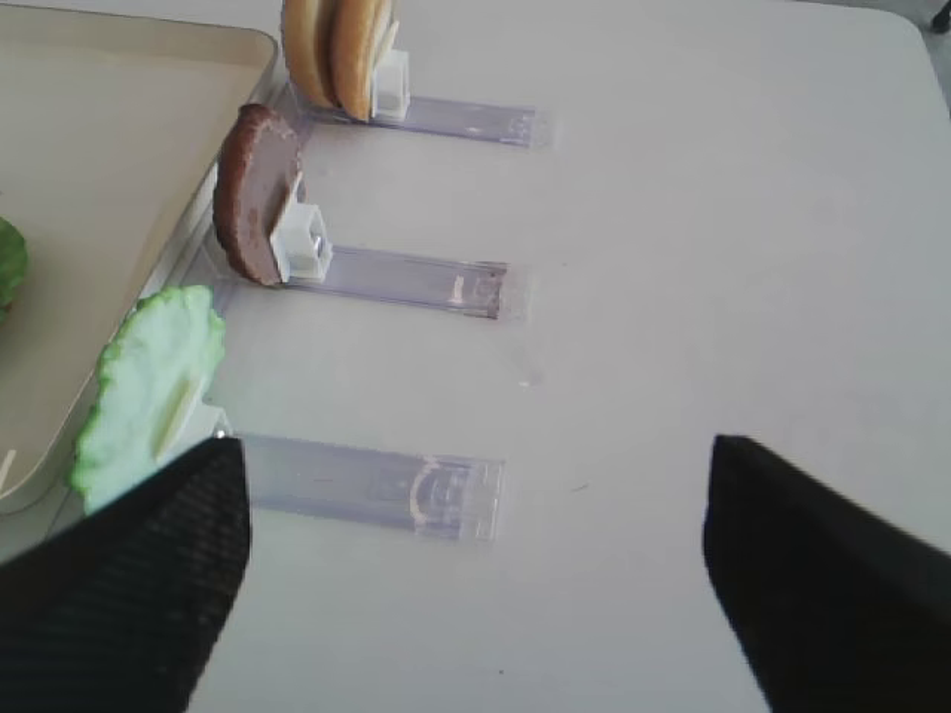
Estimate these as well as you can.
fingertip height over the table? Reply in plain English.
The tips are 20.4 centimeters up.
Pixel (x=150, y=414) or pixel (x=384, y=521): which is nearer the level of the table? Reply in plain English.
Pixel (x=384, y=521) is lower.
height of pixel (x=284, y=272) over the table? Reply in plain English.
Its height is 1.8 centimeters.
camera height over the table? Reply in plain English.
It's 31.8 centimeters up.
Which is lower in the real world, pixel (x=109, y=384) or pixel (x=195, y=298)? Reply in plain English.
It's pixel (x=195, y=298).
